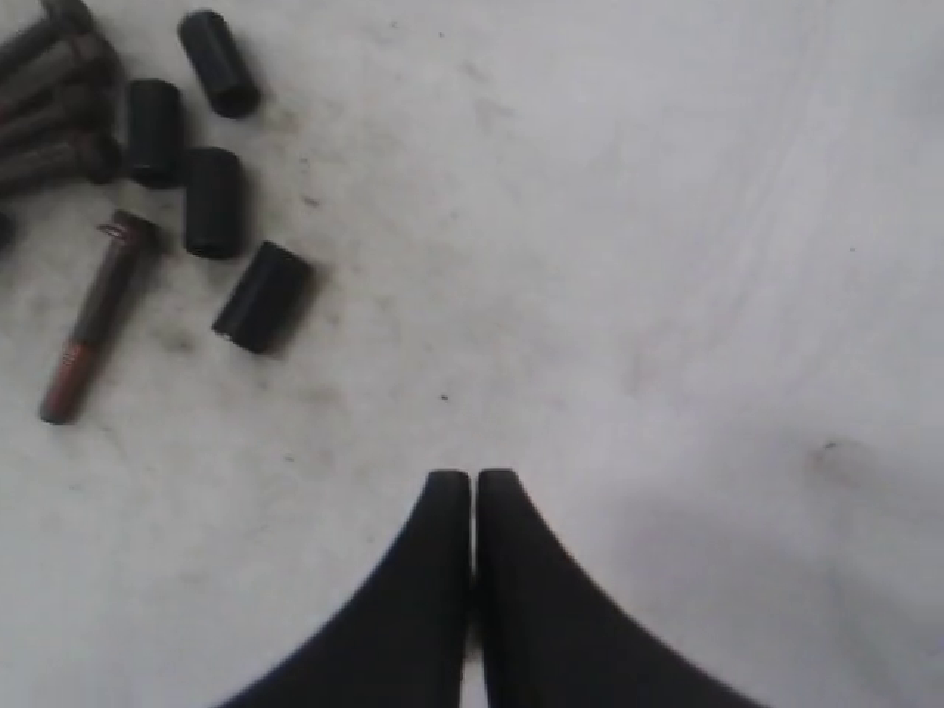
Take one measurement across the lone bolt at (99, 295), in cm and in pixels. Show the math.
Actual size ≈ 7.3 cm
Edges: (41, 418), (136, 218)
Size in the image = sqrt((136 - 41)^2 + (418 - 218)^2) = 221 px
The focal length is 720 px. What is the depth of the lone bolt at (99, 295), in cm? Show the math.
Depth = focal length * actual size / size in the image = 720 * 7.3 / 221 = 23.8 cm
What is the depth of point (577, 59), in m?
0.244
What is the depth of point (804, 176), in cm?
22.2
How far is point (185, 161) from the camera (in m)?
0.247
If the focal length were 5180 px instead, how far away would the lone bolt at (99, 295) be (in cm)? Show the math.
Depth = focal length * actual size / size in the image = 5180 * 7.3 / 221 = 171.1 cm
